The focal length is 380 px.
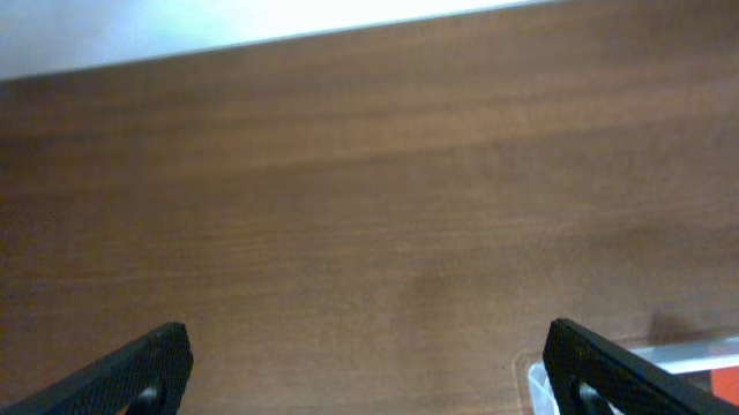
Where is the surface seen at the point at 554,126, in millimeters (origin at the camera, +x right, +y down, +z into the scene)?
(185, -83, 375)

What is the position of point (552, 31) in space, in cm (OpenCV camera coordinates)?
(19.4, -18.9, 39.7)

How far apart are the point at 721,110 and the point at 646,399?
437mm

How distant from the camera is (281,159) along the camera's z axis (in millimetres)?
401

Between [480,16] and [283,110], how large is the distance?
0.789 ft

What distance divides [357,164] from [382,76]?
0.103m

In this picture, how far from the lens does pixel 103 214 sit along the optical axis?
41.1 cm

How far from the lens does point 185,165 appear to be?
41.3 cm

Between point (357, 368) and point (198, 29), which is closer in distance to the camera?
point (357, 368)

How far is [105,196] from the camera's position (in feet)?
1.364

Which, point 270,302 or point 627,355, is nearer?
point 627,355

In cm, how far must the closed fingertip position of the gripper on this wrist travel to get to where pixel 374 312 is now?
26.9

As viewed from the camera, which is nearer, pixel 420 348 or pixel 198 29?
pixel 420 348

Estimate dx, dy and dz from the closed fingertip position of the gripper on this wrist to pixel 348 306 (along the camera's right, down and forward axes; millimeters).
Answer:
(-21, 60, 265)

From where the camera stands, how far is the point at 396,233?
0.370 m

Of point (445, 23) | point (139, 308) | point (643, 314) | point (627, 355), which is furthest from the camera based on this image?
point (445, 23)

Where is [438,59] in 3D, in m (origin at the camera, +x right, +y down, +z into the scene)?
(0.073, -0.162, 0.405)

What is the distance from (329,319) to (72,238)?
0.996 feet

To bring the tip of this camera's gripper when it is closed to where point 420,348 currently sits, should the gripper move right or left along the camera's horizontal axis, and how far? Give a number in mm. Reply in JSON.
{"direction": "right", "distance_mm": 47}

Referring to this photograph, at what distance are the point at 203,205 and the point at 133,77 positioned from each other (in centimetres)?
19.2

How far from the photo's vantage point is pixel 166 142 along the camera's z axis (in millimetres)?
421

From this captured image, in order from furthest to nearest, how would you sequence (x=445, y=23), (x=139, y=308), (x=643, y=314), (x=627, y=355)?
(x=445, y=23), (x=139, y=308), (x=643, y=314), (x=627, y=355)

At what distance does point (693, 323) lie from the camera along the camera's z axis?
324mm

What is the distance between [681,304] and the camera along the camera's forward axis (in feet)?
1.075

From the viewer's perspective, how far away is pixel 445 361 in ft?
1.115

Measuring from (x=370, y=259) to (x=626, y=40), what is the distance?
1.146ft

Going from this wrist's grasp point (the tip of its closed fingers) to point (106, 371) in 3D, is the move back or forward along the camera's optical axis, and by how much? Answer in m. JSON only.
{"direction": "back", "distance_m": 0.028}
